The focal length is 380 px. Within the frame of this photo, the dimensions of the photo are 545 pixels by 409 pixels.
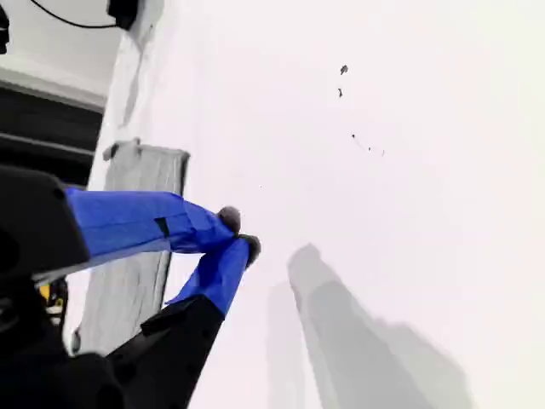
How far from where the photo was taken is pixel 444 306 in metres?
0.102

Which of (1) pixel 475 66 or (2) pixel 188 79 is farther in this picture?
(2) pixel 188 79

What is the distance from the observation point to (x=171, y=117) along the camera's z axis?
0.318m

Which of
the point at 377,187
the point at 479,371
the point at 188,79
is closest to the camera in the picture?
the point at 479,371

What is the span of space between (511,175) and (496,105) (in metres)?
0.020

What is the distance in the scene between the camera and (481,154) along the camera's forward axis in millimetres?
101

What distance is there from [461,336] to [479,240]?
0.024 metres

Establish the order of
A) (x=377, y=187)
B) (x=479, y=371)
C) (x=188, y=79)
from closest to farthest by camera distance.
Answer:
(x=479, y=371), (x=377, y=187), (x=188, y=79)

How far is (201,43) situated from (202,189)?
123 millimetres

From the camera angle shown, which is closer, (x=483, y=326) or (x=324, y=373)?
(x=483, y=326)

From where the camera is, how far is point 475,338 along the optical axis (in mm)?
95

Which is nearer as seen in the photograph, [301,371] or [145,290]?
[301,371]

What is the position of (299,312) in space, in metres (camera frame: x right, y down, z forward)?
(0.009, 0.042, 0.148)

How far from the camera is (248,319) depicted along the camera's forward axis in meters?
0.176

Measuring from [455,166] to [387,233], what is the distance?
2.8 cm

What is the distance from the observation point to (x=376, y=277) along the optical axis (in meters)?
0.121

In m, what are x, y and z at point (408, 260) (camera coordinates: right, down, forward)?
(0.039, 0.017, 0.113)

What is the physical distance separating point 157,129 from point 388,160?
270 millimetres

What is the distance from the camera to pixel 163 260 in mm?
280

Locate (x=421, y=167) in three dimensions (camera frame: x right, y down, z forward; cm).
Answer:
(4.4, -1.1, 11.5)

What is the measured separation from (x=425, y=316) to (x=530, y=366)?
27 millimetres

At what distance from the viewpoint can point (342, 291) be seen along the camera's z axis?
5.20 inches

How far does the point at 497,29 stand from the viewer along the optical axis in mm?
103
